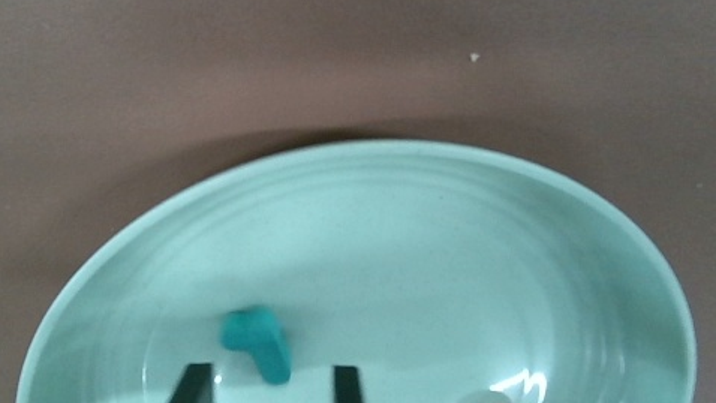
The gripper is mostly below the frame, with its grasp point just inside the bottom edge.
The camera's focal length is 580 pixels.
Input: How far is the green plate @ (610, 277) laterally from where the fingertips are? Answer in a sentence.
Output: The lateral move that lines the hand up with the green plate @ (610, 277) is 3.8 inches right.
Input: I want to point straight at the green plate @ (610, 277). In my camera view, up or down? Answer in a sentence.
Output: From the wrist cam's viewpoint, getting the tool on the green plate @ (610, 277) means going up.
